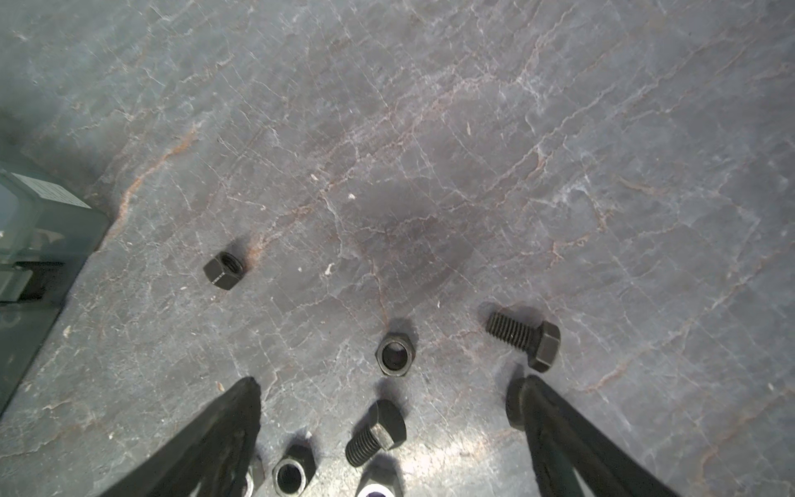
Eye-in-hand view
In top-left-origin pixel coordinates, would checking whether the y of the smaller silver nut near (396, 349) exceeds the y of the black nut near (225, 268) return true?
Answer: yes
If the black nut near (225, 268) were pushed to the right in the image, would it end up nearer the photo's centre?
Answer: yes
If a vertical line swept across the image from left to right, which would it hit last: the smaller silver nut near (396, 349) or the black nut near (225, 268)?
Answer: the smaller silver nut
